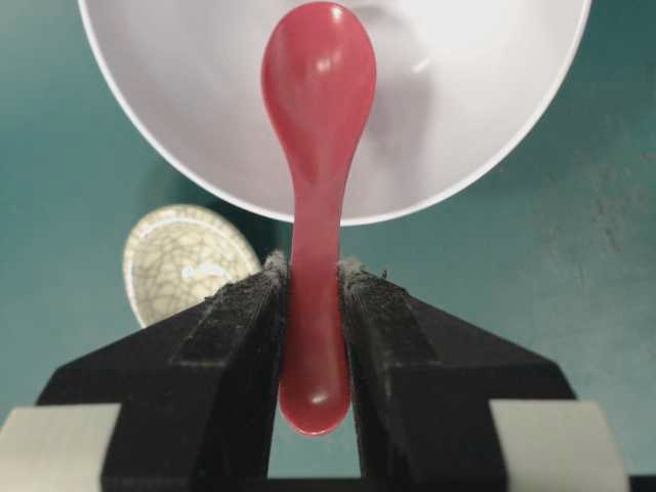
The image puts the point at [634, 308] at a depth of 29 cm.
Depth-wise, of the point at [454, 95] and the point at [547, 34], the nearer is the point at [547, 34].
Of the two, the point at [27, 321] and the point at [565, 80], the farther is the point at [27, 321].
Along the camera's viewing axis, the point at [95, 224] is 32 cm out.
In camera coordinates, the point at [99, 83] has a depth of 29 cm.
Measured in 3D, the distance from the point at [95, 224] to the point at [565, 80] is 22 cm.
